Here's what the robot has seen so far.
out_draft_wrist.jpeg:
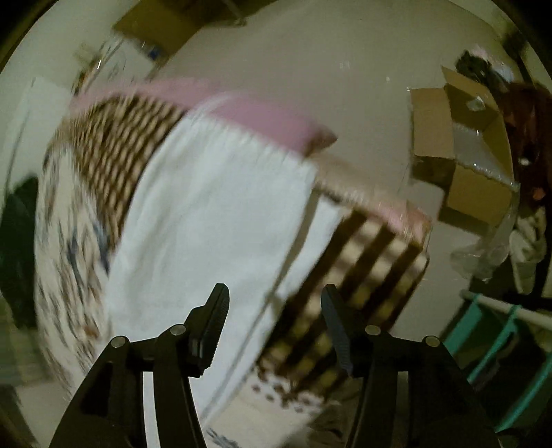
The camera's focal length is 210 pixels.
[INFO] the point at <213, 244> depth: 21.5 centimetres
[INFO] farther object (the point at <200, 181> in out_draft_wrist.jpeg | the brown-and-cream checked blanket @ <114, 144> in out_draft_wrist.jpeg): The brown-and-cream checked blanket @ <114, 144> in out_draft_wrist.jpeg
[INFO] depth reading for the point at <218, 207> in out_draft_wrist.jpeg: 21.6 centimetres
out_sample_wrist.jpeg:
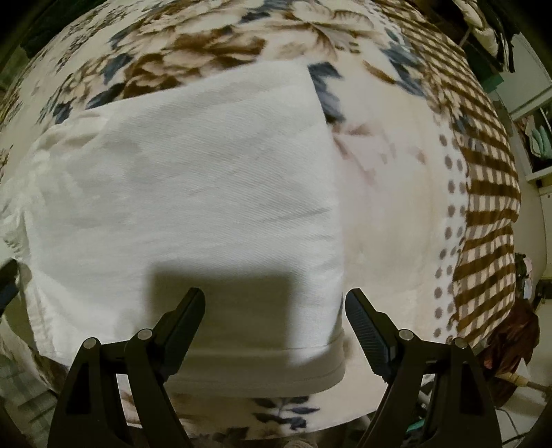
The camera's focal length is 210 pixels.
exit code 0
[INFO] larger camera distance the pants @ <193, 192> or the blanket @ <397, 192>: The blanket
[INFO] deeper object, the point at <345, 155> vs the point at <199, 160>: The point at <345, 155>
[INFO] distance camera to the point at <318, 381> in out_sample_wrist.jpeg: 12.0 centimetres
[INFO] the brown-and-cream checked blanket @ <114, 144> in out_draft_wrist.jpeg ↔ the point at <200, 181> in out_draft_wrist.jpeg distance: 25.4 centimetres
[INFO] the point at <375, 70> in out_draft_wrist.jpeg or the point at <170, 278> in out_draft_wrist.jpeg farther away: The point at <375, 70> in out_draft_wrist.jpeg
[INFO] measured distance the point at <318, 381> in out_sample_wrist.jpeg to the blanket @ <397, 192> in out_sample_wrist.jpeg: 14.7 centimetres
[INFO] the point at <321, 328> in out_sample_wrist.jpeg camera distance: 12.2 centimetres
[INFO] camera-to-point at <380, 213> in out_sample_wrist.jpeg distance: 13.9 centimetres
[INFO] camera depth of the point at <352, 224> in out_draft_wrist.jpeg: 20.0 centimetres
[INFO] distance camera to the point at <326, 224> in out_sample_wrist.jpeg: 12.0 centimetres
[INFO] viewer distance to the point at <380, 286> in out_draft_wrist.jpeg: 18.8 centimetres
